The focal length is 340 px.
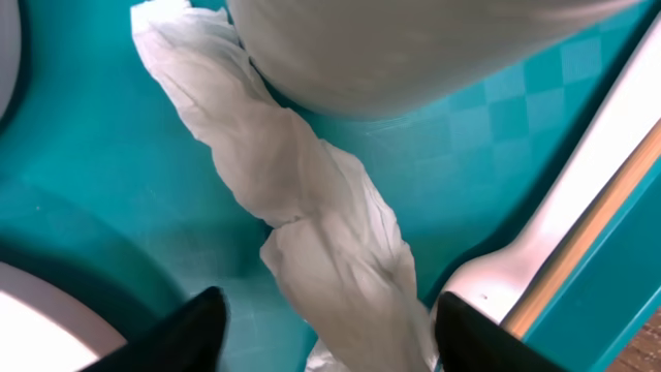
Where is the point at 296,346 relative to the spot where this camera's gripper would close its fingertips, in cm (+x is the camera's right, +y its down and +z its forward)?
(-1.1, 2.2, 2.1)

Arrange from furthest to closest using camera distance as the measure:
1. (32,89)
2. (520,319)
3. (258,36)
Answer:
(520,319)
(32,89)
(258,36)

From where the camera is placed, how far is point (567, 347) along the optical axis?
0.377 ft

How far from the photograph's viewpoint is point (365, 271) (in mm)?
88

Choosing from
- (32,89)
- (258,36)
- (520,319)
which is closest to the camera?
(258,36)

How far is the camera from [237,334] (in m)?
0.114

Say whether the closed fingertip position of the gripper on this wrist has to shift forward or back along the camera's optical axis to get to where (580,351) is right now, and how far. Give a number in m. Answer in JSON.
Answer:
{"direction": "forward", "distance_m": 0.018}

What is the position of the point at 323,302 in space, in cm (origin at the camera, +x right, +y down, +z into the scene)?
(-0.2, 3.0, 8.6)

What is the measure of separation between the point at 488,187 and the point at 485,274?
1.12 inches

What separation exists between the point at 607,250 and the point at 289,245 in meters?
0.110

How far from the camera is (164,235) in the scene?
10.6 centimetres

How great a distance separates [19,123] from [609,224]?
190 millimetres

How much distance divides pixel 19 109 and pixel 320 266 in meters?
0.098

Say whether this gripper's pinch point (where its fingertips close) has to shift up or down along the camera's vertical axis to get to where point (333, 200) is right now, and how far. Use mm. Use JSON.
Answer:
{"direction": "up", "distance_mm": 30}

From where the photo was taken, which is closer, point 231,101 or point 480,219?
point 231,101

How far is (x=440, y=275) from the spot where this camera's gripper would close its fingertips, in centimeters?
4.3

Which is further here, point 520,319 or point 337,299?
point 520,319

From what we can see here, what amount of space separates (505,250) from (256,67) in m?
0.095

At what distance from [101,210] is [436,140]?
107 millimetres

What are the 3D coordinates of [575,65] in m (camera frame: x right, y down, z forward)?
(0.076, -0.038, 0.103)

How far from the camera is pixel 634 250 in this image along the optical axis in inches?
4.35

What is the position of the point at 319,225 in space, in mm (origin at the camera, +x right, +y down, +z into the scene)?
(-3, 10, 87)

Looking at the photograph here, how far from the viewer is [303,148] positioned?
3.39 inches

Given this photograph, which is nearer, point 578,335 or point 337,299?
point 337,299

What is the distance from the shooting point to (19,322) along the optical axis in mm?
103

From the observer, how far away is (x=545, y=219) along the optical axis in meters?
0.105

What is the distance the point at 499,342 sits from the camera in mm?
65
